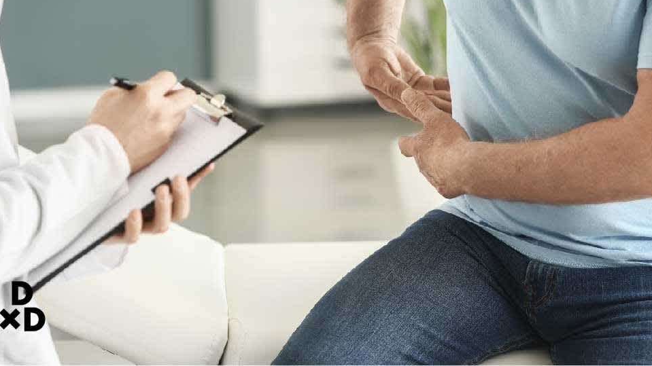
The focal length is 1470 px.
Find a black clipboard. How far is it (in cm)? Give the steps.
Location: (200, 110)
Opposite edges: (33, 291), (234, 108)
Size in the image = sqrt((234 - 33)**2 + (291 - 108)**2) = 272 px
Physical size ~ 27.0 cm
Distance = focal length * physical size / size in the image = 1470 * 27.0 / 272 = 145.9 cm
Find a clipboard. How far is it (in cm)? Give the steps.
Location: (178, 159)
Opposite edges: (31, 289), (234, 108)
Size in the image = sqrt((234 - 31)**2 + (289 - 108)**2) = 272 px
Physical size ~ 27.0 cm
Distance = focal length * physical size / size in the image = 1470 * 27.0 / 272 = 145.9 cm
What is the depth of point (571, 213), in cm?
174.3
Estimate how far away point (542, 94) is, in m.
1.747
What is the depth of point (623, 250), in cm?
172.6
